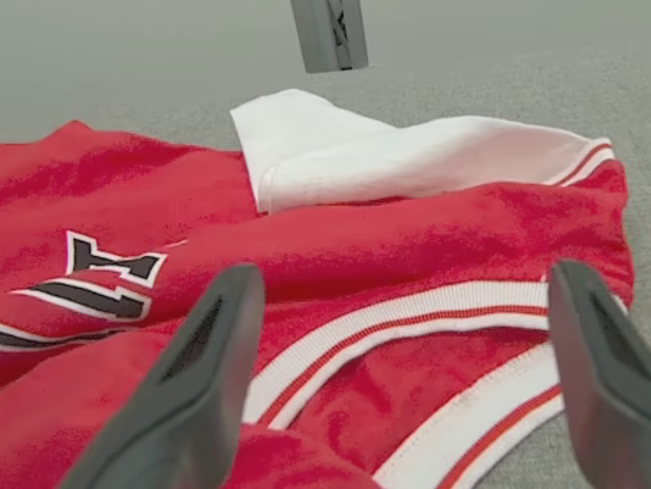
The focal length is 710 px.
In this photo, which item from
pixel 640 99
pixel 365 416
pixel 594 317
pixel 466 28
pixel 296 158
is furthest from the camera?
pixel 466 28

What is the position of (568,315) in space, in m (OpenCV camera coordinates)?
(0.032, 0.009, 0.094)

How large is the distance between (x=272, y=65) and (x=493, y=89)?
1.192 feet

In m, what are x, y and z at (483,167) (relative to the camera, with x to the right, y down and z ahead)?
(0.055, -0.027, 0.246)

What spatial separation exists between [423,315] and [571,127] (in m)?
0.153

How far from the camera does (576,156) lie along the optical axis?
0.803 ft

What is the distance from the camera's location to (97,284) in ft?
0.731

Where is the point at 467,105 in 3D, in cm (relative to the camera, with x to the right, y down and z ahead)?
(7.2, -7.1, 35.6)

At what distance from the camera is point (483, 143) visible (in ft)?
0.800

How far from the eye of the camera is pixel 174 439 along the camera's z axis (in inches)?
3.18

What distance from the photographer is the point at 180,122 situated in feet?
1.253

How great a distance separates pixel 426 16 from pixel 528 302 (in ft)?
1.636

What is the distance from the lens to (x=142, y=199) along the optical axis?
289 mm

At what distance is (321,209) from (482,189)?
0.056 metres

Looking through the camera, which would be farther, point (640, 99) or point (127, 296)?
point (640, 99)

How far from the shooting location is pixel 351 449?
0.641 ft

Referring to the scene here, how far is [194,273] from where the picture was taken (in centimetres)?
22.2

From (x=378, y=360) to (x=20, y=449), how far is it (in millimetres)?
93

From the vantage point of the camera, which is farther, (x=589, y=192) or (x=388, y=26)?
(x=388, y=26)

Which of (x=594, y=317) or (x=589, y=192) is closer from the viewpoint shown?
(x=594, y=317)

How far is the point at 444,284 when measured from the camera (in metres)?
0.225

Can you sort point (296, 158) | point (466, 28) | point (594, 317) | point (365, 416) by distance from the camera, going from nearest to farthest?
point (594, 317) < point (365, 416) < point (296, 158) < point (466, 28)

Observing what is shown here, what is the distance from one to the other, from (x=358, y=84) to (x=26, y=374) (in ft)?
0.809
